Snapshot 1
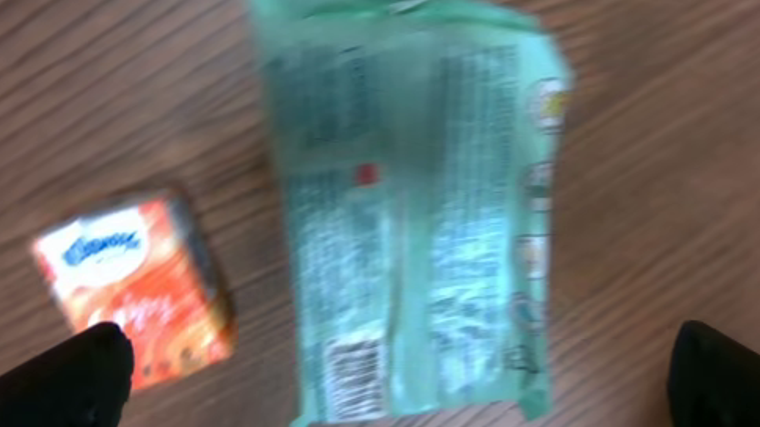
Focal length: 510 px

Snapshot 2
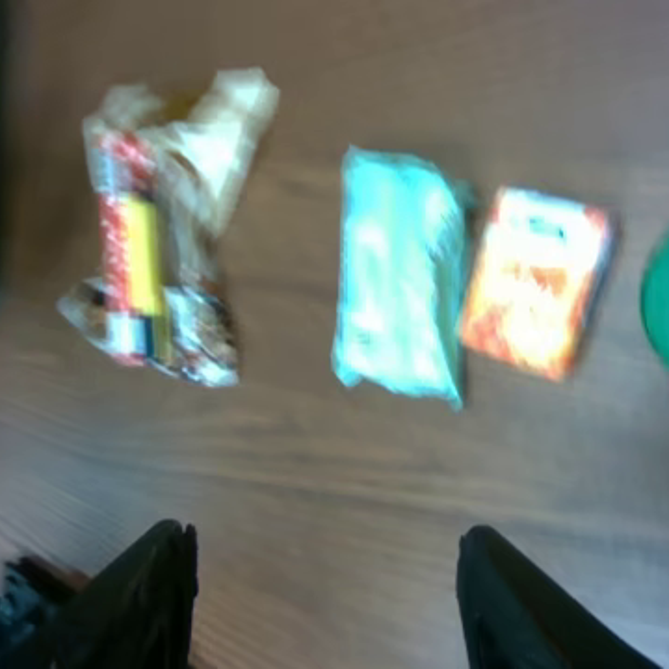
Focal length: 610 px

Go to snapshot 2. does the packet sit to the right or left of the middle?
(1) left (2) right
(2) right
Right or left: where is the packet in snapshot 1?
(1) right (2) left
(2) left
